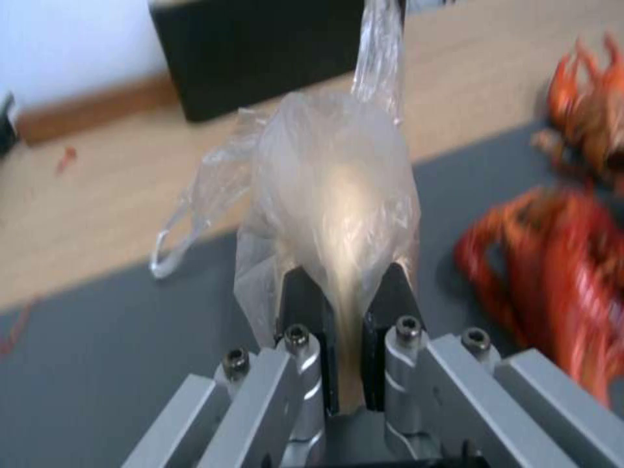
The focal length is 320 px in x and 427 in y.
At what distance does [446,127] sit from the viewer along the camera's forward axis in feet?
0.76

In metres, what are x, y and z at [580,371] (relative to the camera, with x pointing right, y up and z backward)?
(0.080, -0.030, -0.094)

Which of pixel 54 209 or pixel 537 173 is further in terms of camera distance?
pixel 54 209

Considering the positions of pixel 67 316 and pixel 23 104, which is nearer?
pixel 67 316

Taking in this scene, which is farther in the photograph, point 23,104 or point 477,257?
point 23,104

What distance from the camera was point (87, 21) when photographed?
0.29m

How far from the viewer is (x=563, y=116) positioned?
204 mm

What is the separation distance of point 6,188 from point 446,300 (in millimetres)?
351

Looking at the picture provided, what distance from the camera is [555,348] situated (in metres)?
0.10

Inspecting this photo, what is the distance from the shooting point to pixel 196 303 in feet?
0.53

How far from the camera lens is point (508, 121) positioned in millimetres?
223

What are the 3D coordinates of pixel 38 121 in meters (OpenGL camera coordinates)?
(-0.270, 0.086, -0.307)

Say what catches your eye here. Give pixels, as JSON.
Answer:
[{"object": "bag", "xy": [331, 201]}]

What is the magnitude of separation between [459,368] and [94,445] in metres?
0.14

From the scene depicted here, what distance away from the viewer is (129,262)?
190mm

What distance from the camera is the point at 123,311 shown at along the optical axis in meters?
0.17

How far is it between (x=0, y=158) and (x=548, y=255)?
42.8 cm

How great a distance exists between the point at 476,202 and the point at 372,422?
0.364 feet
